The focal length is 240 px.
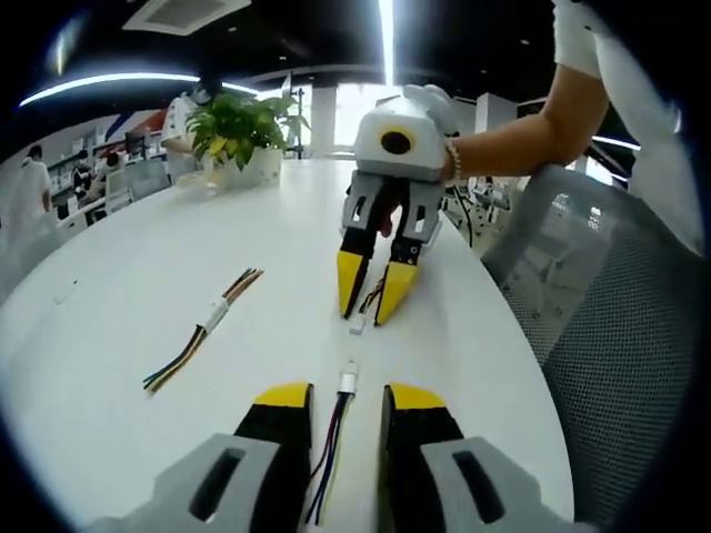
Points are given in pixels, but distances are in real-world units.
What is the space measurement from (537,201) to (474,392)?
9.64 inches

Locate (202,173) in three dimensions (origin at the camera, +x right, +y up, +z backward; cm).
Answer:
(-45.0, 29.8, -54.5)

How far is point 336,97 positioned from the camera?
145.27 inches

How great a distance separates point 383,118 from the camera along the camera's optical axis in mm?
141

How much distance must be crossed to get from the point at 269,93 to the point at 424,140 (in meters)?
5.308

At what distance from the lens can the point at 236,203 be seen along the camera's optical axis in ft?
1.545

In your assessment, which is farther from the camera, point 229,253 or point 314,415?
point 229,253

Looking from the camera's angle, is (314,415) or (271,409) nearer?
(271,409)

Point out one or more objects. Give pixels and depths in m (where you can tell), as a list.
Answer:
- spare joined cable [200, 330]
- round white table [132, 279]
- potted green plant [241, 136]: 0.504 m

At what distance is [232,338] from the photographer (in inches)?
5.92

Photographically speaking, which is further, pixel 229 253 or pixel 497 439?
pixel 229 253

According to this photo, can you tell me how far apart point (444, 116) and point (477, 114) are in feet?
16.929

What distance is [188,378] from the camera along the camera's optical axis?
0.114m

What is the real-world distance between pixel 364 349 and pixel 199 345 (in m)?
0.121

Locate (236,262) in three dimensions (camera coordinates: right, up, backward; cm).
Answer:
(-13.4, 1.3, -24.3)

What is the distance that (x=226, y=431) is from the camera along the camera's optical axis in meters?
0.091

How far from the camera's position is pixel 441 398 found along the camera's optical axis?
0.121 m

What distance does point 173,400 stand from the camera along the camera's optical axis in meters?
0.097
